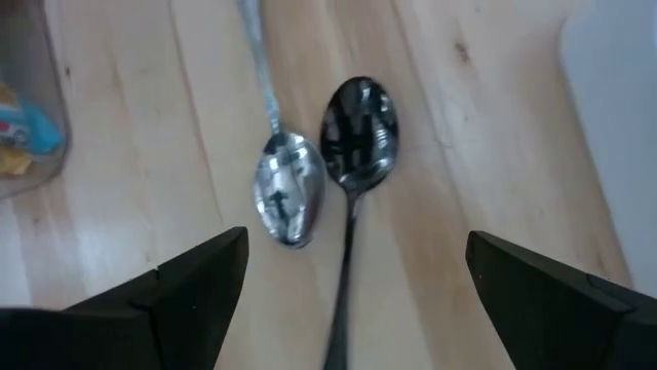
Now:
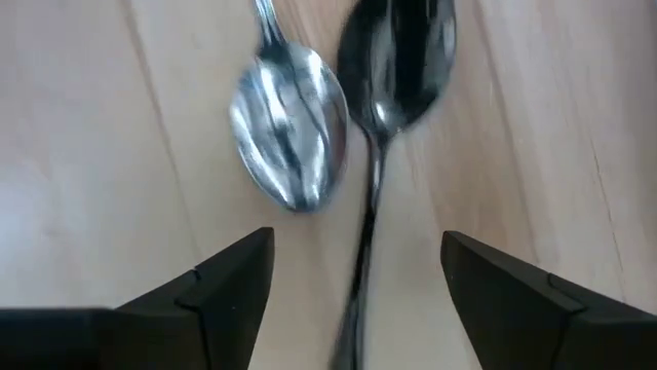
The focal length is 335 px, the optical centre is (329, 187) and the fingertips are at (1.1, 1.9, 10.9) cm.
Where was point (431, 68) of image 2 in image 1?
[381, 145]
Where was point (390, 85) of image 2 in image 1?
[353, 160]
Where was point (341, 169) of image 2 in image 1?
[317, 218]
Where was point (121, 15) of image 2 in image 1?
[189, 119]
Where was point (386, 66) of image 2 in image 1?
[349, 147]
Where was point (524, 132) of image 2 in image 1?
[466, 186]
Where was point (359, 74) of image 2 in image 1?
[335, 150]
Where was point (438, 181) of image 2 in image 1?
[399, 224]
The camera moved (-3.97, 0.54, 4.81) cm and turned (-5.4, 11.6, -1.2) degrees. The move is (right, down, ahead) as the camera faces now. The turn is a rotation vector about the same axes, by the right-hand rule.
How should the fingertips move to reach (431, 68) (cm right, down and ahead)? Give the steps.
Match in image 1: (381, 145)
Lens distortion: small
Corrected for the turn = (381, 145) rotated by (5.4, -11.6, 1.2) degrees = (314, 113)
Shift in x = 314 - 431 = -117 px
Pixels from centre = 314 - 329 = -15 px
Depth = (focal length × move right - pixels from centre × move ahead) / shift = (335 × (-3.97) - (-15) × 4.81) / (-117) = (-1329.95 - (-72.15)) / (-117) = -1257.8 / (-117) = 10.8 cm
Right of the camera = (x - centre x) × depth / focal length = (431 - 329) × 10.8 / 335 = 3.3 cm
Down from the camera = (y - centre y) × depth / focal length = (68 - 187) × 10.8 / 335 = -3.8 cm
Offset = (right, down, depth) - fingertips = (3.3, -3.8, 10.8) - (1.1, 1.9, 10.9) = (2.2, -5.7, -0.1) cm
Between the fingers? no
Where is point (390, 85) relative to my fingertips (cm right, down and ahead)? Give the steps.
Match in image 1: (353, 160)
Lens distortion: small
Corrected for the turn = (353, 160) rotated by (5.4, -11.6, 1.2) degrees = (286, 127)
Shift in x = 286 - 390 = -104 px
Pixels from centre = 286 - 329 = -43 px
Depth = (focal length × move right - pixels from centre × move ahead) / shift = (335 × (-3.97) - (-43) × 4.81) / (-104) = (-1329.95 - (-206.83)) / (-104) = -1123.12 / (-104) = 10.8 cm
Right of the camera = (x - centre x) × depth / focal length = (390 - 329) × 10.8 / 335 = 2.0 cm
Down from the camera = (y - centre y) × depth / focal length = (85 - 187) × 10.8 / 335 = -3.3 cm
Offset = (right, down, depth) - fingertips = (2.0, -3.3, 10.8) - (1.1, 1.9, 10.9) = (0.9, -5.2, -0.1) cm
Between the fingers? no
